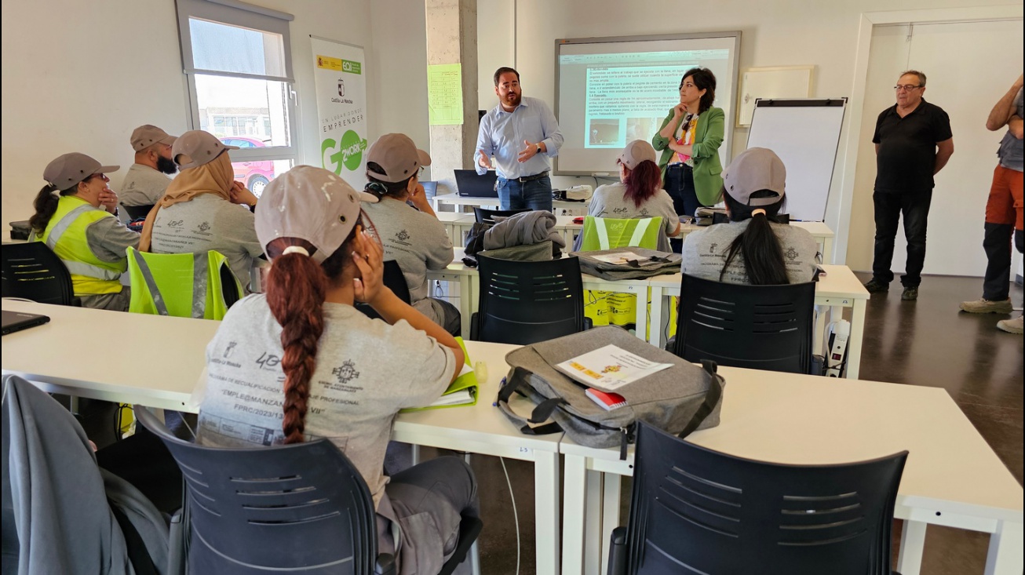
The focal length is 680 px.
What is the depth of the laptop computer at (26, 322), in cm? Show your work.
Endpoints: (2, 319), (50, 319)
True span ≈ 13.8 cm
Span in the image = 50 − 2 = 48 px
Distance = focal length × true span / span in the image = 680 × 13.8 / 48 = 195.5 cm
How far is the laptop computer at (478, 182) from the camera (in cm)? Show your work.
Endpoints: (455, 183), (496, 184)
True span ≈ 31.0 cm
Span in the image = √((496 − 455)² + (184 − 183)²) = 41 px
Distance = focal length × true span / span in the image = 680 × 31.0 / 41 = 514.1 cm
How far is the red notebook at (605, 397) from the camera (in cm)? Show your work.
Endpoints: (585, 394), (626, 403)
True span ≈ 7.9 cm
Span in the image = √((626 − 585)² + (403 − 394)²) = 42 px
Distance = focal length × true span / span in the image = 680 × 7.9 / 42 = 127.9 cm
